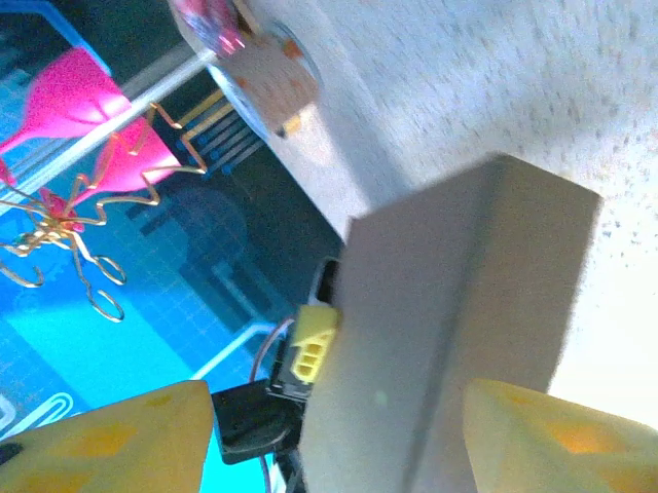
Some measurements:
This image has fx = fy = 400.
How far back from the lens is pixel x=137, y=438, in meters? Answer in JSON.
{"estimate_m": 0.07}
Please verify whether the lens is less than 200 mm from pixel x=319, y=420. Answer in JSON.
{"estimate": false}
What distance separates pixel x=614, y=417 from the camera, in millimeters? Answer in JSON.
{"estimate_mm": 70}
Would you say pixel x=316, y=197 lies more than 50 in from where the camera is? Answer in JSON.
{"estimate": false}
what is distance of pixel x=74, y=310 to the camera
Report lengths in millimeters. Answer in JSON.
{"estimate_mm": 780}
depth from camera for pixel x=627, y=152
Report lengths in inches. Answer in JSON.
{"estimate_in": 6}
